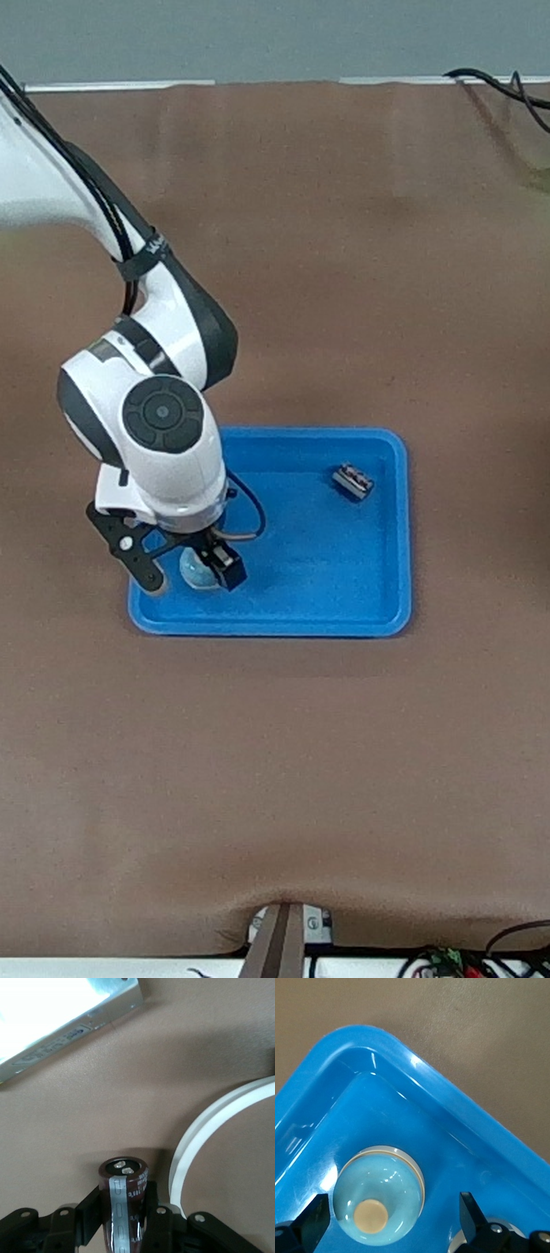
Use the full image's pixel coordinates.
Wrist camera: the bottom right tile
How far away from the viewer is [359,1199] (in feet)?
0.437

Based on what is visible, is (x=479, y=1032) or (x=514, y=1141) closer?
(x=514, y=1141)

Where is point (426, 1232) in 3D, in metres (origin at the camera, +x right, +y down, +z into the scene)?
(0.011, 0.091, 0.171)

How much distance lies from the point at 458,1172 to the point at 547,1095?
0.087m

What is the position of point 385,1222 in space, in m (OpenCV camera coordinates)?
(-0.016, 0.063, 0.129)

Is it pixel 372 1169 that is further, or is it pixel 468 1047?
pixel 468 1047

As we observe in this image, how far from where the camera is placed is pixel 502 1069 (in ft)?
0.538

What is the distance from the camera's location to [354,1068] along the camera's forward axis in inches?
6.01

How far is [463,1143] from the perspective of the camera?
0.165 m

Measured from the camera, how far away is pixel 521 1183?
0.503 feet

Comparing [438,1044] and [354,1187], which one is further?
[438,1044]

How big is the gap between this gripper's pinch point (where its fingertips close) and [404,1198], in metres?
0.028

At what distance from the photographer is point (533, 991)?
0.159 m

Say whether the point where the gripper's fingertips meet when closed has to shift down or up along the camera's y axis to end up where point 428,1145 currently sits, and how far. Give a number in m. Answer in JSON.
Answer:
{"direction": "up", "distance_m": 0.038}

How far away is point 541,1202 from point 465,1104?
9.2cm

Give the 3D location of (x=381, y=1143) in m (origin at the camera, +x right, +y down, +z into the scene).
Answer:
(-0.024, 0.021, 0.167)

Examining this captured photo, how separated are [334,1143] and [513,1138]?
0.125 metres

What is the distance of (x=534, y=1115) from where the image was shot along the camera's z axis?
0.544ft

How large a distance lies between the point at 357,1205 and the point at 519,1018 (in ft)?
0.554

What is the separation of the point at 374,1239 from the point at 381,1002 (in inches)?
6.40

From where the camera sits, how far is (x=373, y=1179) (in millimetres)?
137

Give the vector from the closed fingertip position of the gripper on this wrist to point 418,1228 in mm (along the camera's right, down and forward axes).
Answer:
(18, 27, 8)

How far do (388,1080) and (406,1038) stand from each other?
0.034 m

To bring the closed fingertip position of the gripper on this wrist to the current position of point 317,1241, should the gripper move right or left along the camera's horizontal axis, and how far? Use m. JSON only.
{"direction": "left", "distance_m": 0.043}

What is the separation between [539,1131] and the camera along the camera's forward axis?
0.546 ft
